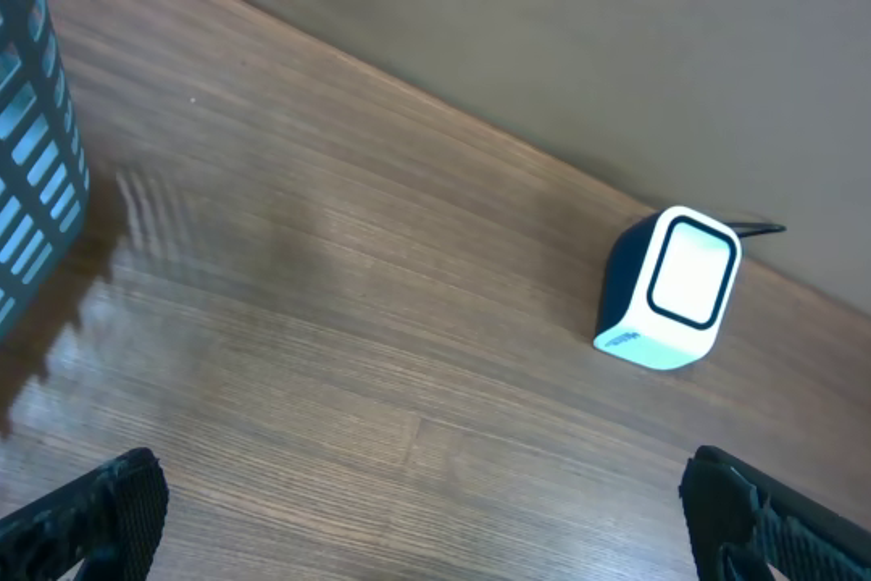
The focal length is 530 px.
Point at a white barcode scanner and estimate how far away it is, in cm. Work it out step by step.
Pixel: (675, 259)
Edges: (641, 363), (692, 210)
Size in the image = √((692 − 641)² + (363 − 210)²) = 161 px
True size ≈ 13.8 cm
Depth = focal length × true size ÷ size in the image = 530 × 13.8 ÷ 161 = 45.4 cm
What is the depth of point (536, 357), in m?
0.451
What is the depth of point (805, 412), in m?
0.533
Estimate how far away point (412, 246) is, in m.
0.442
